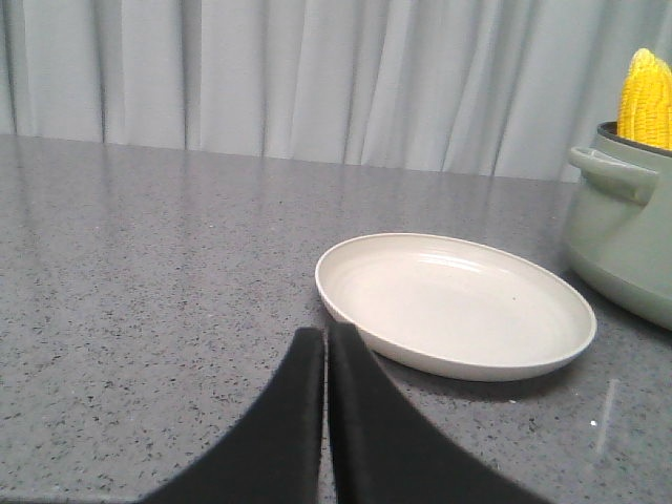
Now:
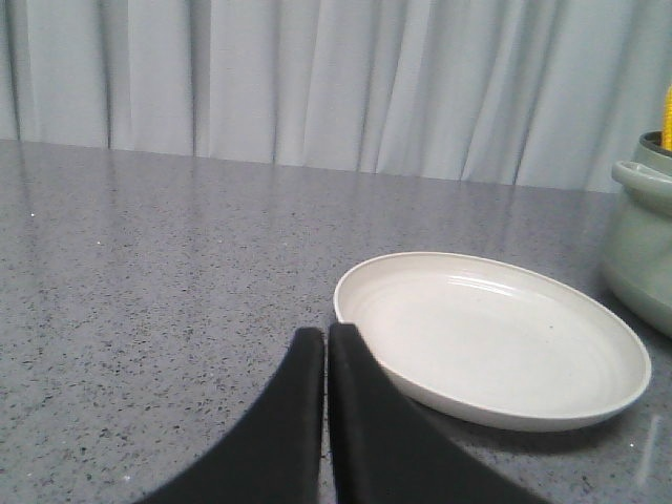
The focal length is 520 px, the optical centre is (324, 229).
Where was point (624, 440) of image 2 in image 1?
[569, 390]
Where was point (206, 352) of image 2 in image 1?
[198, 320]
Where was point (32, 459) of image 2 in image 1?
[44, 405]
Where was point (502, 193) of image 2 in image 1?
[480, 183]
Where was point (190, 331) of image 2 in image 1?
[184, 302]
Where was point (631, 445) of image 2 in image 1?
[576, 394]
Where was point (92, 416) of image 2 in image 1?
[97, 371]
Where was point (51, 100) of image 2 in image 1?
[48, 96]
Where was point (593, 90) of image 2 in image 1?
[566, 85]
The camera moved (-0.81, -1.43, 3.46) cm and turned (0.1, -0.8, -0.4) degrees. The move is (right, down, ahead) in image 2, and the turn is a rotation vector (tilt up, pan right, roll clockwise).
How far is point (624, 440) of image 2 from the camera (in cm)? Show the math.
Match in image 1: (569, 390)
Lens distortion: small
With the camera's turn undone = (569, 390) rotated by (-0.1, 0.8, 0.4) degrees = (577, 394)
Shift in x = 577 - 624 = -47 px
Pixels from centre = 577 - 324 = 253 px
Depth = (focal length × move right - pixels from centre × move ahead) / shift = (520 × (-0.81) - 253 × 3.46) / (-47) = (-421.2 - 875.38) / (-47) = -1296.58 / (-47) = 27.6 cm
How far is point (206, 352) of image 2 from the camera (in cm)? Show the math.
Match in image 1: (198, 320)
Lens distortion: small
With the camera's turn undone = (198, 320) rotated by (-0.1, 0.8, 0.4) degrees = (205, 320)
Shift in y = 320 - 352 = -32 px
Pixels from centre = 320 - 229 = 91 px
Depth = (focal length × move down - pixels from centre × move ahead) / shift = (520 × (-1.43) - 91 × 3.46) / (-32) = (-743.6 - 314.86) / (-32) = -1058.46 / (-32) = 33.1 cm
